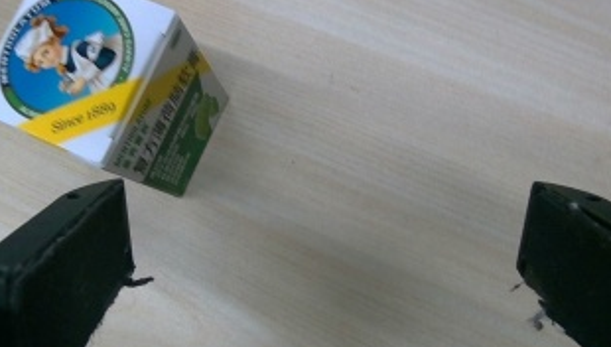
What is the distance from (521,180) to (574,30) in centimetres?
6.5

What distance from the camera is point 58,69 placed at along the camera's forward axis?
0.110m

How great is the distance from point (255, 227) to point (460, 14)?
0.119 metres

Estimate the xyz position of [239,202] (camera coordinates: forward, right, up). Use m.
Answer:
(0.168, -0.026, -0.011)

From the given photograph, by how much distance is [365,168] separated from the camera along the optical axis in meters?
0.168

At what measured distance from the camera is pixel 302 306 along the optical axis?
0.160 meters

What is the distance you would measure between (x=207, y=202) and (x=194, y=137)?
1.07 inches

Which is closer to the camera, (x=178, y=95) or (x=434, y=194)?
(x=178, y=95)

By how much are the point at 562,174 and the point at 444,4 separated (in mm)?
81

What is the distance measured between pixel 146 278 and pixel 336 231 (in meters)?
0.076

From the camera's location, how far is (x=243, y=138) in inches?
6.78

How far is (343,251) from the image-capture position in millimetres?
163

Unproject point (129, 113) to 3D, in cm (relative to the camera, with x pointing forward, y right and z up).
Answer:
(11.1, -4.7, 1.6)

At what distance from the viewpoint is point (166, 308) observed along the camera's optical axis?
16.3 cm

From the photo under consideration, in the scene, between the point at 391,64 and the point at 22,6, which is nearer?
the point at 22,6

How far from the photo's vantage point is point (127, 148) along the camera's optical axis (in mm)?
116

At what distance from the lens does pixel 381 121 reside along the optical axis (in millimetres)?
171

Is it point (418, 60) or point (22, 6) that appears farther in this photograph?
point (418, 60)

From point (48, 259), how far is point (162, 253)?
0.351 ft

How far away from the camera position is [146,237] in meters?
0.168

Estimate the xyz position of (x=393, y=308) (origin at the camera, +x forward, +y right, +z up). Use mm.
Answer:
(158, 32, -49)
